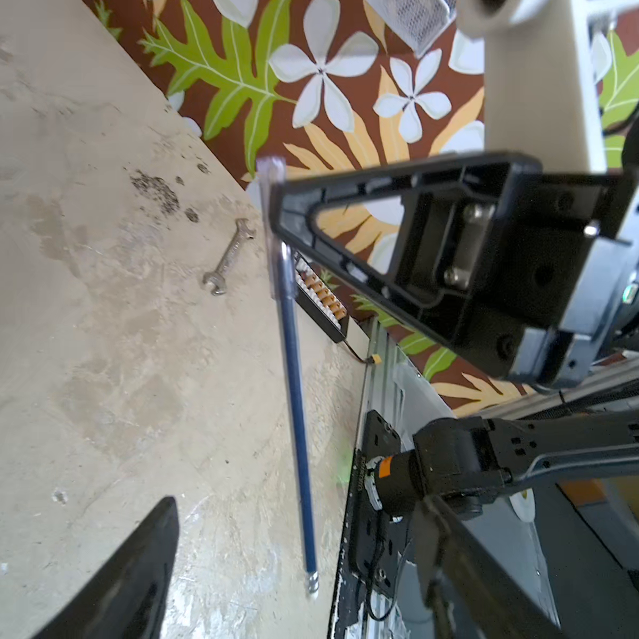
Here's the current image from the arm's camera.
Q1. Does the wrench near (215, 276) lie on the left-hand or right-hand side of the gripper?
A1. Left

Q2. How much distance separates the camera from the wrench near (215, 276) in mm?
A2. ~410mm

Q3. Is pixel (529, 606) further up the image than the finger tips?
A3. No

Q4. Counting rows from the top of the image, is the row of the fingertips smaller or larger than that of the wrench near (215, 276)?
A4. Larger

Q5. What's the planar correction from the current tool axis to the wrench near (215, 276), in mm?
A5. Left: 96mm and down: 59mm

